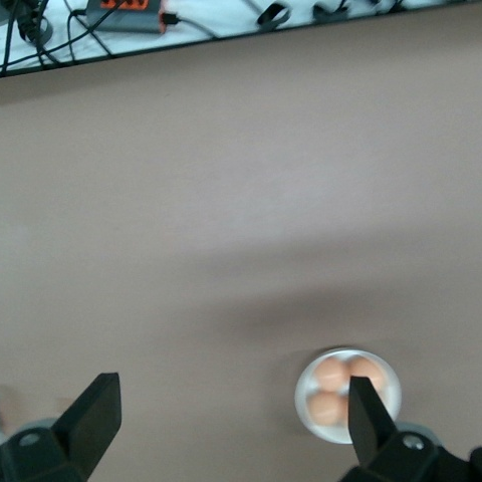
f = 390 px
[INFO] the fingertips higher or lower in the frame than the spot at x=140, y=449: higher
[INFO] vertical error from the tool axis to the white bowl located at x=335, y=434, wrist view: down: 21.9 centimeters
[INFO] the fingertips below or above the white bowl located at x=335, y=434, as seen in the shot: above
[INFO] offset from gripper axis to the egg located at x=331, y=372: right: 9.6 centimeters, down: 13.3 centimeters
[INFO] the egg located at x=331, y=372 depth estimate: 47.1 centimeters
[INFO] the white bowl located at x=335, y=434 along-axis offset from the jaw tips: 30.0 centimeters
